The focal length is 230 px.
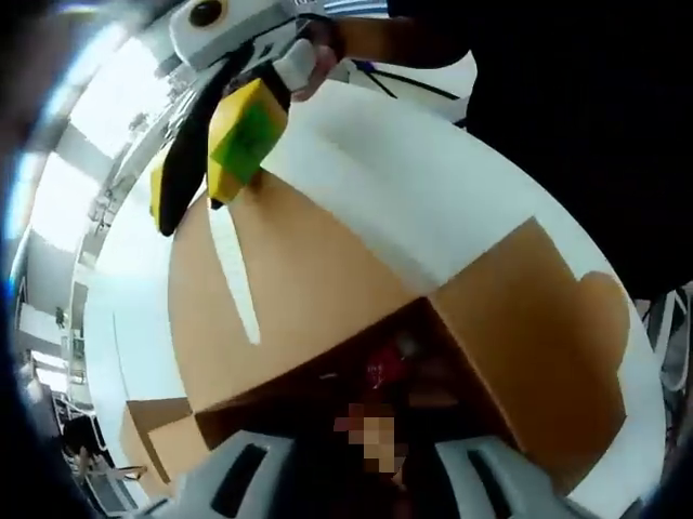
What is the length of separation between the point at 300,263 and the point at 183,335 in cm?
5.8

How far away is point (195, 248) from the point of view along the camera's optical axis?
0.245 feet

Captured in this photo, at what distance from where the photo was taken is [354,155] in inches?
7.35

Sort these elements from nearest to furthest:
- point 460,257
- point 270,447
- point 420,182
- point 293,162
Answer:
point 270,447 < point 460,257 < point 420,182 < point 293,162

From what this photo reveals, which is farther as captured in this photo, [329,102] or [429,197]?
[329,102]

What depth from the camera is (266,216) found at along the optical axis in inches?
2.90

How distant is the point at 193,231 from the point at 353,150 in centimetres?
16.2

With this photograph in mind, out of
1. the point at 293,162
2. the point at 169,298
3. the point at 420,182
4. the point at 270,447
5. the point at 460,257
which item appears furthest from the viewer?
the point at 293,162

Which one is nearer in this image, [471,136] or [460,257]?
[460,257]

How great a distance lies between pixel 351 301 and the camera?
0.064 meters

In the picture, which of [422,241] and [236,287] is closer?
[236,287]

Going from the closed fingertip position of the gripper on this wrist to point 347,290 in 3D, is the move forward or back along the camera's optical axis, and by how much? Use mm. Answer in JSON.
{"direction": "back", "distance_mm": 60}

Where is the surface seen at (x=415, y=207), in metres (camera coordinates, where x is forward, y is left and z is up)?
(0.159, -0.038, 0.053)

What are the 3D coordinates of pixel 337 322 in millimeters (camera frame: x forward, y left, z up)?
(63, 7, -12)

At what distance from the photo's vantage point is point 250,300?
0.067 metres

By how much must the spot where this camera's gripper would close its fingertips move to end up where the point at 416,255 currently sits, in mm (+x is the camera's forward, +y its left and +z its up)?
(24, -37, 66)

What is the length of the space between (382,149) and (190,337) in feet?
0.653

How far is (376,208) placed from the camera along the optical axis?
165mm

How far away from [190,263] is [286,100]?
0.291 ft

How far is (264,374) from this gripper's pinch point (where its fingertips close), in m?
0.073

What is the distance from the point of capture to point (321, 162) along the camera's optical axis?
192mm

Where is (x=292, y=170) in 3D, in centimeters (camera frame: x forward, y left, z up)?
(19.8, 6.9, 10.6)

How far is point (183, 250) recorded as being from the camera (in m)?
0.076

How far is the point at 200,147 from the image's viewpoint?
0.083 m

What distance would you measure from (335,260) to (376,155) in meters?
0.156

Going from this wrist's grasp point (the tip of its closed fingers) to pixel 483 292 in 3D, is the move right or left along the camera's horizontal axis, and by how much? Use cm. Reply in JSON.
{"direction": "right", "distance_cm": 3.5}
